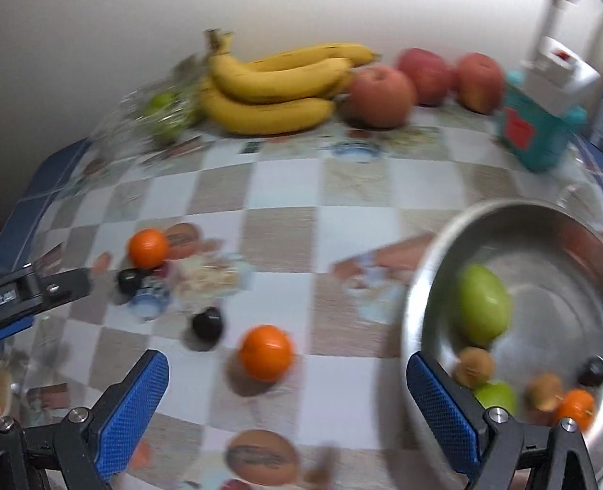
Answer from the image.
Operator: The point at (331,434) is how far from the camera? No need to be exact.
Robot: The distance from the camera to the point at (331,434) is 16cm.
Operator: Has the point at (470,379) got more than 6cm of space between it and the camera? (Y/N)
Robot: Y.
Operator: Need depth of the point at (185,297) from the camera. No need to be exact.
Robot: The camera's distance to the point at (185,297) comes out to 23cm.
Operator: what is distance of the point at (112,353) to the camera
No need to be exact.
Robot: The picture puts the point at (112,353) at a depth of 21cm.
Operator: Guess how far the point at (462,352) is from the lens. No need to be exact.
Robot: Looking through the camera, the point at (462,352) is about 16cm away.
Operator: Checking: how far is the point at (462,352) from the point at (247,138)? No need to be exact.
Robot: The estimated distance from the point at (247,138) to the point at (462,352) is 31cm.
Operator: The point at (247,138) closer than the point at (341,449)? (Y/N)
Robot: N.
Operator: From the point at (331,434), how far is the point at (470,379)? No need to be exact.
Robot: Straight-line distance, the point at (331,434) to the point at (470,379): 9cm.
